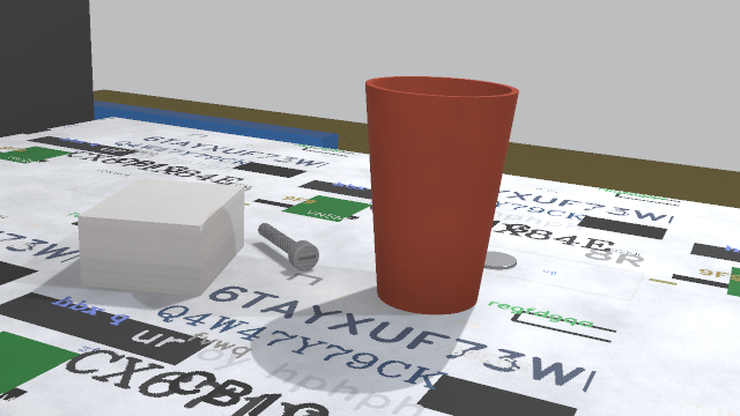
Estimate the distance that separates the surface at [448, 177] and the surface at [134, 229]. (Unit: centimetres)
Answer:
15
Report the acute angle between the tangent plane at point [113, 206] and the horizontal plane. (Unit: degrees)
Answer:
0
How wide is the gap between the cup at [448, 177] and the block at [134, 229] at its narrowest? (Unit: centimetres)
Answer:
8
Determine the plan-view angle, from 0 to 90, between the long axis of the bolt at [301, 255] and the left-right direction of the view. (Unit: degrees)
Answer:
59
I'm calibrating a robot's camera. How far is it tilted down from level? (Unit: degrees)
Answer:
16
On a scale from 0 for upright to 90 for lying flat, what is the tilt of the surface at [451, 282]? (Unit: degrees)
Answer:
6
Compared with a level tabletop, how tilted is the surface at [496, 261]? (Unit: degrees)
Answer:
2
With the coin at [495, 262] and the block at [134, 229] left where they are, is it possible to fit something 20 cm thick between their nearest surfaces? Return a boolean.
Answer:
False
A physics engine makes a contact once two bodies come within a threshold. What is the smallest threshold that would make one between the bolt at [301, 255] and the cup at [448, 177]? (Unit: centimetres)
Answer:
4
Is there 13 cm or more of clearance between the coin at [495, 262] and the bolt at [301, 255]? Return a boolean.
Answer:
False
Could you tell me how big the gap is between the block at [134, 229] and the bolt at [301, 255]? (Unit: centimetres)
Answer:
1
